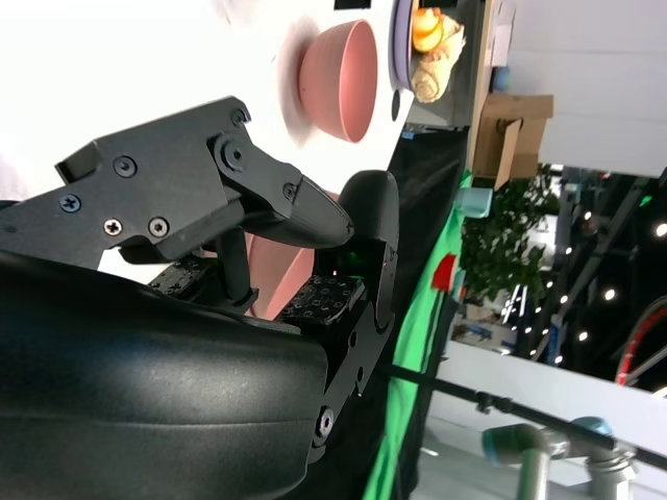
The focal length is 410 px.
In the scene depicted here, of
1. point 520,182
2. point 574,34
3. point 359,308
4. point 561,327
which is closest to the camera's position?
point 359,308

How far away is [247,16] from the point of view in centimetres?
31.8

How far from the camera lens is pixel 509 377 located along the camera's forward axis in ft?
5.593

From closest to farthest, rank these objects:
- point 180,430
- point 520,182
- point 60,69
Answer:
point 180,430
point 60,69
point 520,182

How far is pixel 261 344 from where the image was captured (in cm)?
7.5

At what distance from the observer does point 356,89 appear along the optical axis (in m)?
0.459

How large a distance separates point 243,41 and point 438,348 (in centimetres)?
108.0

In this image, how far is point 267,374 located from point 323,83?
0.351 m

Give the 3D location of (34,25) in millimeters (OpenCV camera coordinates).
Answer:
(-134, -101, 181)

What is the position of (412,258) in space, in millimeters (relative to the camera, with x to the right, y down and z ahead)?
(174, 14, 945)

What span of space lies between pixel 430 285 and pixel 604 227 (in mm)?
3925

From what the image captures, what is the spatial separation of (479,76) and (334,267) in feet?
5.011

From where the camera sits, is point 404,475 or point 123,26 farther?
point 404,475

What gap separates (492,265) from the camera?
3.034m

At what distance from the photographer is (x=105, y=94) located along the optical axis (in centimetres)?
21.9

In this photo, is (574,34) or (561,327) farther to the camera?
(561,327)

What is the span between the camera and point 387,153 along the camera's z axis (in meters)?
0.761

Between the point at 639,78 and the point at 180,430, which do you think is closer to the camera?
the point at 180,430

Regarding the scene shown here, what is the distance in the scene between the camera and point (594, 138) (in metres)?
1.807

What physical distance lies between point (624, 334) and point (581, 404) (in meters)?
3.180

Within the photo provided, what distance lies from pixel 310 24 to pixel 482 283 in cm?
293.7

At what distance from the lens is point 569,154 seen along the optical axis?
1.901 metres

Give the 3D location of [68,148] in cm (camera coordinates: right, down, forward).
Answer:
(-13.5, -5.3, 20.5)
